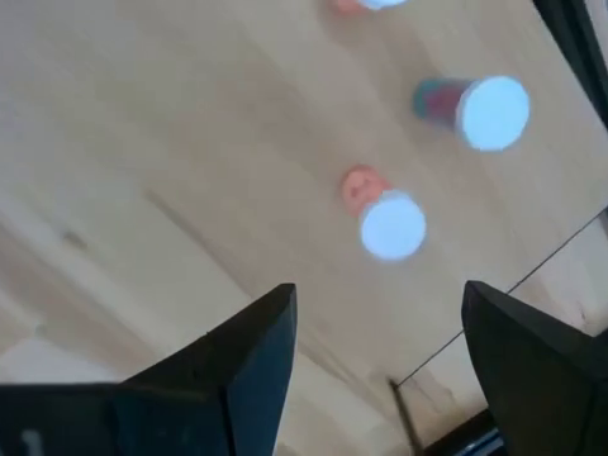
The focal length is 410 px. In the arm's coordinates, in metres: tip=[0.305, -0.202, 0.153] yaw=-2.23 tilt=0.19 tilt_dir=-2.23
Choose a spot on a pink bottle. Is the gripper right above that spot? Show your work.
Pink bottle: at (392, 227)
Spot straight below the gripper: (322, 190)
Gap right in the picture ≈ 0.019 m
Gap up in the picture ≈ 0.000 m
Picture right, in the arm's axes = (cos(yaw), sin(yaw)) = (cos(-2.23), sin(-2.23)) = (-0.612, -0.790)
Picture up, in the arm's axes = (-sin(yaw), cos(yaw)) = (0.790, -0.612)
Move = gap right × picture right + gap up × picture up = 0.019 × (-0.612, -0.790) + 0.000 × (0.790, -0.612) = (-0.012, -0.015) m
Goal = tip + move = (0.305, -0.202) + (-0.012, -0.015) = (0.293, -0.217) m
Distance to move = √((-0.012)² + (-0.015)²) = 0.019 m
Lined up (within 0.02 m)? 0.019 < 0.02, so yes
